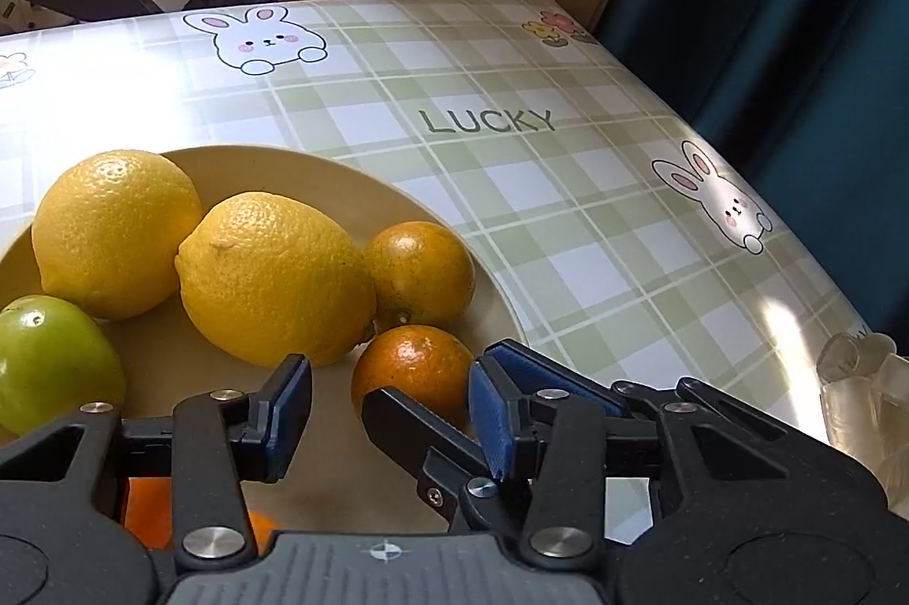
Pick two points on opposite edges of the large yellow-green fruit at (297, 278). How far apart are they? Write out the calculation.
Physical span ≈ 5.8 cm
Edge pixels: (180, 282), (369, 276)
Apparent span = √((369 - 180)² + (282 - 276)²) = 189 px
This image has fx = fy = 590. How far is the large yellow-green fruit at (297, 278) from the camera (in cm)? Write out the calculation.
Depth = focal length · physical span / apparent span = 590 · 5.8 / 189 = 18.1 cm
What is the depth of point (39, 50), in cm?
29.7
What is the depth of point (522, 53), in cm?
40.7
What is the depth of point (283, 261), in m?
0.17
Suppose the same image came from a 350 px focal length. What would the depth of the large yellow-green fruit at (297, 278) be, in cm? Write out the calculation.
Depth = focal length · physical span / apparent span = 350 · 5.8 / 189 = 10.7 cm
